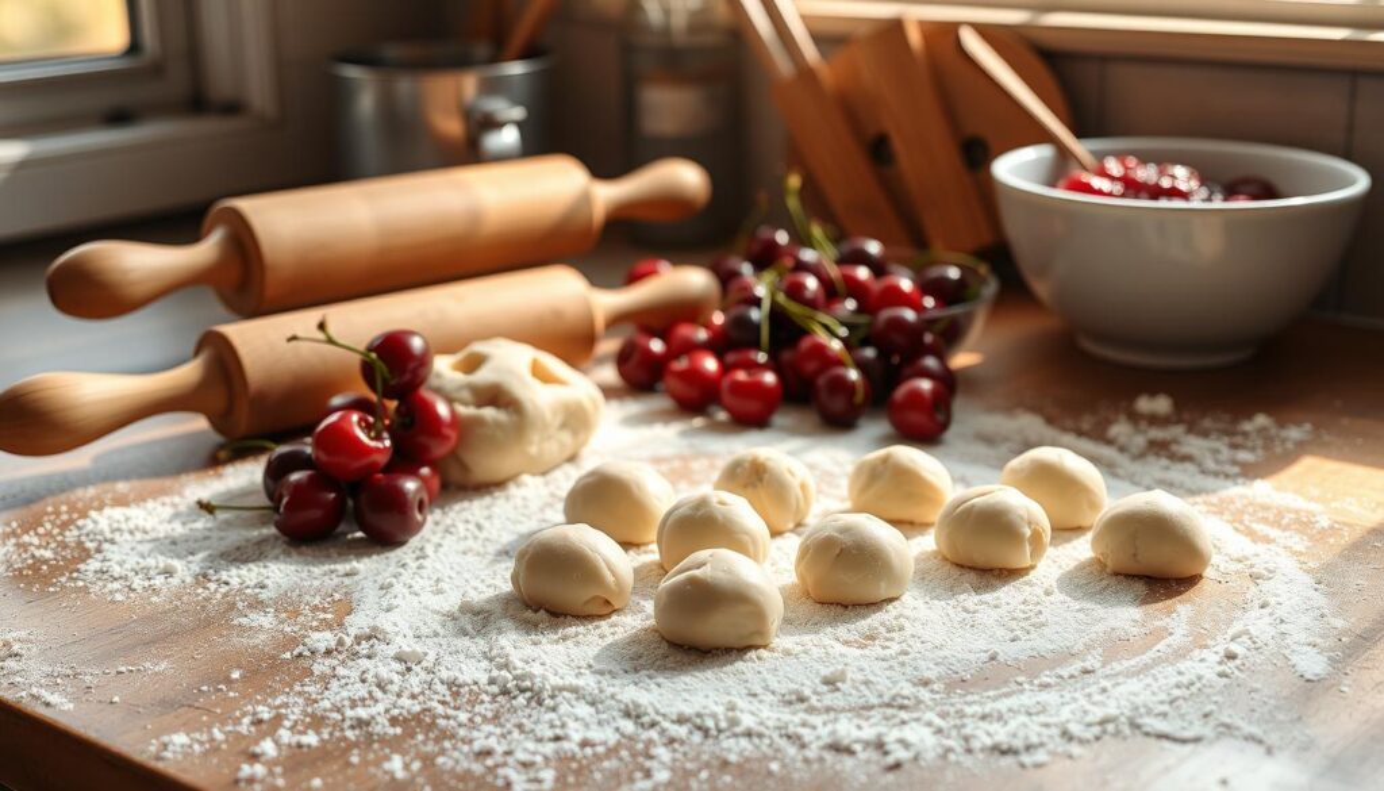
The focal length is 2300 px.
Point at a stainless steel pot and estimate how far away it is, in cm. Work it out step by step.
Location: (438, 108)
Edge pixels: (338, 111), (549, 103)
Apparent size = √((549 - 338)² + (111 - 103)²) = 211 px
True size ≈ 13.7 cm
Distance = focal length × true size / apparent size = 2300 × 13.7 / 211 = 149.3 cm
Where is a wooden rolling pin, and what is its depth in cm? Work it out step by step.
Location: (376, 233)
Edge pixels: (49, 288), (707, 183)
Apparent size = √((707 - 49)² + (288 - 183)²) = 666 px
True size ≈ 37.5 cm
Distance = focal length × true size / apparent size = 2300 × 37.5 / 666 = 129.5 cm
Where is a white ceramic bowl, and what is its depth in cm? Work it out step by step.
Location: (1179, 248)
Edge pixels: (1014, 253), (1348, 240)
Apparent size = √((1348 - 1014)² + (253 - 240)²) = 334 px
True size ≈ 18.5 cm
Distance = focal length × true size / apparent size = 2300 × 18.5 / 334 = 127.4 cm
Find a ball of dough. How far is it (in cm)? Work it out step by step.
Location: (512, 410)
Edge pixels: (427, 387), (599, 411)
Apparent size = √((599 - 427)² + (411 - 387)²) = 174 px
True size ≈ 8.8 cm
Distance = focal length × true size / apparent size = 2300 × 8.8 / 174 = 116.3 cm
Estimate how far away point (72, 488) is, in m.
1.161
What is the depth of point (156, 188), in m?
1.587
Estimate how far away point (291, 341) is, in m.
1.175
